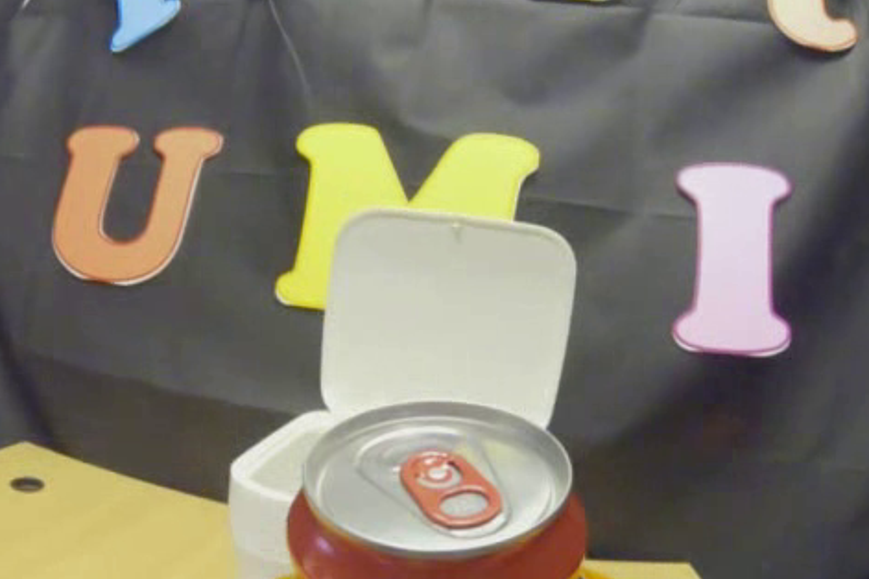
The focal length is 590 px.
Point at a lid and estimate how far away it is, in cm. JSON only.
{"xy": [449, 297], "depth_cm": 44.7}
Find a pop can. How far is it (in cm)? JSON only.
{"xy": [432, 509], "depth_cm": 10.3}
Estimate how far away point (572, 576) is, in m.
0.109
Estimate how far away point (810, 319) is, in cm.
69.4
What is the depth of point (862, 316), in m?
0.679
